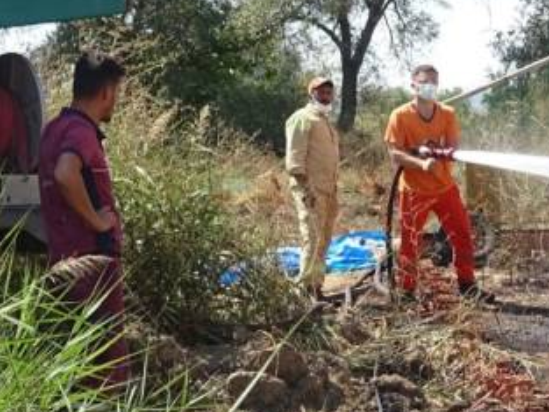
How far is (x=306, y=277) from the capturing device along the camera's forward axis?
8.95 meters

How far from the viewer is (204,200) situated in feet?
25.0

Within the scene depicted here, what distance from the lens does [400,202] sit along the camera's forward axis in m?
9.77

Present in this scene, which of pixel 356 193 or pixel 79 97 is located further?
pixel 356 193

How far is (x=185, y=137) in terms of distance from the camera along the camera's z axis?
321 inches

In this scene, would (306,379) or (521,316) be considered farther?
(521,316)

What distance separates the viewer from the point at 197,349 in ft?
23.2

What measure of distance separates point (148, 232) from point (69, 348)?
413cm

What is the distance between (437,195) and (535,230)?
2175 millimetres

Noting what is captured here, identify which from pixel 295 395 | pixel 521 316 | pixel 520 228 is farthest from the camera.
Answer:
pixel 520 228

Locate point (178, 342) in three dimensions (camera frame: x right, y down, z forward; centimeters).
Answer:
(-49, 69, 720)

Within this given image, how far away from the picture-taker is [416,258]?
920 cm

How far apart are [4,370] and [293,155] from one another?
6.48 m

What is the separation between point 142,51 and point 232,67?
96.3 feet

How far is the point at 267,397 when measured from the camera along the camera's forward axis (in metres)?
6.25

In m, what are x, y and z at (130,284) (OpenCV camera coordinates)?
(-0.74, 0.41, 7.36)

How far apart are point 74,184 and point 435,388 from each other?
8.47 ft

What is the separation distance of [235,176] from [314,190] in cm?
97

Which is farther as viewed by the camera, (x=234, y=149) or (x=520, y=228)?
(x=520, y=228)

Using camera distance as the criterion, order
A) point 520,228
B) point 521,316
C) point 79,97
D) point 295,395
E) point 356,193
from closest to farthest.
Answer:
point 79,97, point 295,395, point 521,316, point 520,228, point 356,193

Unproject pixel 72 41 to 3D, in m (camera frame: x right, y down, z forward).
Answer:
(-1.64, -1.34, 11.53)

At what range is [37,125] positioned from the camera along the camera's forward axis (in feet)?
23.4

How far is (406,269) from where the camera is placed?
9277mm
